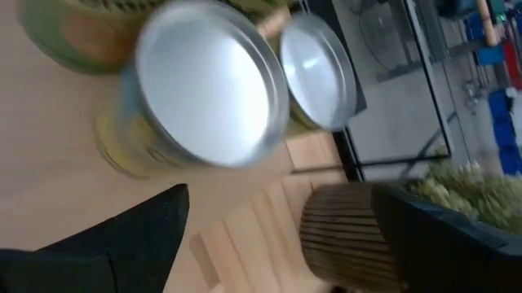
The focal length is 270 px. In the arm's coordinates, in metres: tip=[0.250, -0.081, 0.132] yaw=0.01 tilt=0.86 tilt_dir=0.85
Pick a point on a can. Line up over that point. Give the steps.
Can: at (82, 31)
Going straight down, the gripper lands at: (184, 200)
Offset right in the image ≈ -0.076 m
Offset up in the image ≈ 0.075 m
Image right, in the arm's axes = (cos(yaw), sin(yaw)) = (cos(0.01), sin(0.01)) = (1.000, 0.010)
Image up, in the arm's axes = (-sin(yaw), cos(yaw)) = (-0.010, 1.000)
Move = offset right · image right + offset up · image up = -0.076 · (1.000, 0.010) + 0.075 · (-0.010, 1.000) = (-0.077, 0.074) m
New position = tip + move = (0.250, -0.081) + (-0.077, 0.074) = (0.173, -0.007) m
Length of the move = √((-0.077)² + 0.074²) = 0.107 m
Lined up to begin with (within 0.02 m)? 0.107 ≥ 0.02, so no
